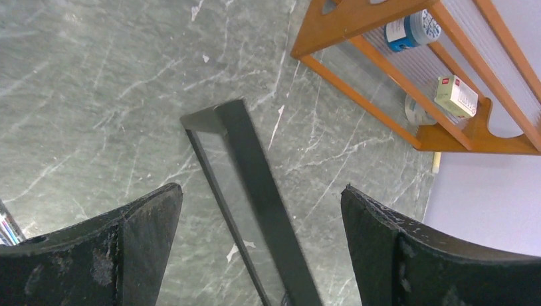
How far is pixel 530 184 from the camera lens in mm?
740

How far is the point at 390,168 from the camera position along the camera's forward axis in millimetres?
780

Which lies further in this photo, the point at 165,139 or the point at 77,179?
the point at 165,139

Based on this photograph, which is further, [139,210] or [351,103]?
[351,103]

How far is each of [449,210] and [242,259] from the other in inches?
27.07

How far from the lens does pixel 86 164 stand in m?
0.417

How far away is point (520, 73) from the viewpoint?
0.512 m

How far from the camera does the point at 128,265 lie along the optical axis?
0.094m

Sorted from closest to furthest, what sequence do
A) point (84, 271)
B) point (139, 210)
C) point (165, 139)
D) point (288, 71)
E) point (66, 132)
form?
point (84, 271)
point (139, 210)
point (66, 132)
point (165, 139)
point (288, 71)

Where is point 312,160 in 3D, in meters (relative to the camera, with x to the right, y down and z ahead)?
(0.094, 0.016, 0.637)

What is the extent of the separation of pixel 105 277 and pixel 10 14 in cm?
46.0

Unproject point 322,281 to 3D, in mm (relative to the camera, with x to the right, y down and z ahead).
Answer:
(123, 302, 667)

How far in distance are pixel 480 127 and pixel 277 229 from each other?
28.24 inches

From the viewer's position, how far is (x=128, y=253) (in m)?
0.094

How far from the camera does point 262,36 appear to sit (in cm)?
56.1

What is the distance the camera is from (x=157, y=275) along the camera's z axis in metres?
0.122

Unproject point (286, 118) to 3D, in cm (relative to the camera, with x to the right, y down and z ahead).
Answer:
(3.3, -7.2, 59.7)

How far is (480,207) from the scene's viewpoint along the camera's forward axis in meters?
0.812

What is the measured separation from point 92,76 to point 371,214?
0.452m

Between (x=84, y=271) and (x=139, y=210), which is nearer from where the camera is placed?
(x=84, y=271)

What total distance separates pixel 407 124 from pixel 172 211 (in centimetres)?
79.6

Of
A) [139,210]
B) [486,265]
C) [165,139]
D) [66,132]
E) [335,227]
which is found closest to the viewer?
[486,265]

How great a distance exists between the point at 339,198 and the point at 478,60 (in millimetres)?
388
